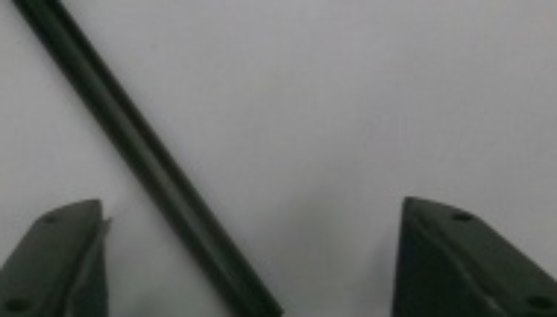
Which has the larger depth value, the spot at 80,312 or the spot at 206,171? Reply in plain English. I'd go with the spot at 206,171.
Is it more than 70 mm from the camera to the pen seen at 156,168? (yes/no) yes
How far is the spot at 4,159 to the pen seen at 156,168? Reply in plain English. They're about 27 mm apart.
If I'm looking through this camera, how far away is the spot at 142,101? Reply in plain English. I'd say 114 mm.
Need depth of the spot at 397,180 from the camera. Reply in plain English. The camera is 120 mm from the spot at 397,180.
How far is the spot at 206,171 to the spot at 142,101? Reply in plain English. 17 mm or so.
